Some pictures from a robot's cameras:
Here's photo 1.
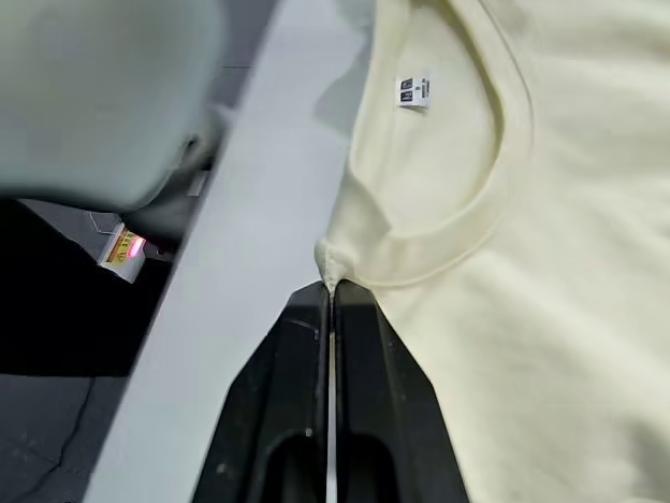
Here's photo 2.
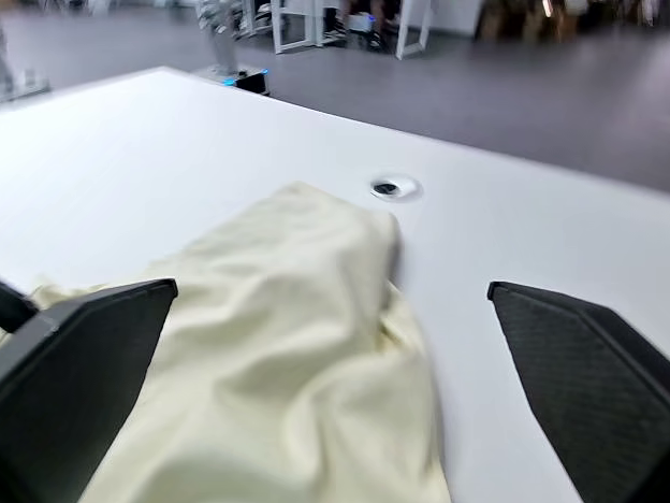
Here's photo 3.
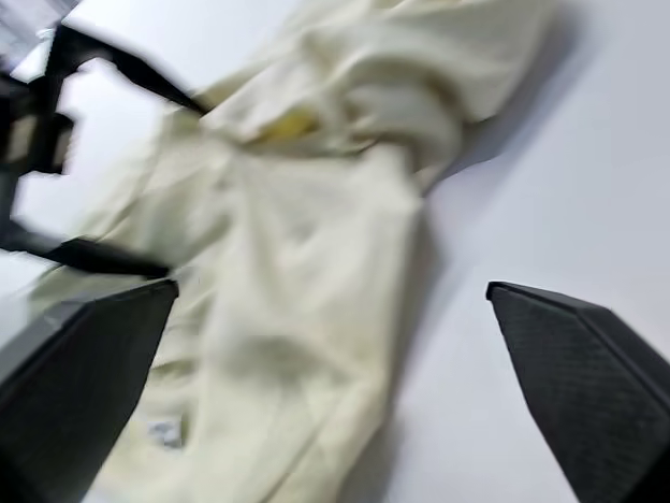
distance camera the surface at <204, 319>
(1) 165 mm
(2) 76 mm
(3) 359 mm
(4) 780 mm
(1) 165 mm
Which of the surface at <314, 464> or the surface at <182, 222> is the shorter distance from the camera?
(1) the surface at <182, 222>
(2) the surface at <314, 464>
(2) the surface at <314, 464>
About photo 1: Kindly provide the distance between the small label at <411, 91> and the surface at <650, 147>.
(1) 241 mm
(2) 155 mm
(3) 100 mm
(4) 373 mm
(3) 100 mm
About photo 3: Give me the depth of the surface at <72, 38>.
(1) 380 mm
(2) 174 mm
(2) 174 mm
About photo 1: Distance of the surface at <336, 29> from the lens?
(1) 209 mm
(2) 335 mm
(1) 209 mm
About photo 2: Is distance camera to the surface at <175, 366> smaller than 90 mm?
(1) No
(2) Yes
(1) No
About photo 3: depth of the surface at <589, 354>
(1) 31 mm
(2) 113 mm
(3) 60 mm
(3) 60 mm
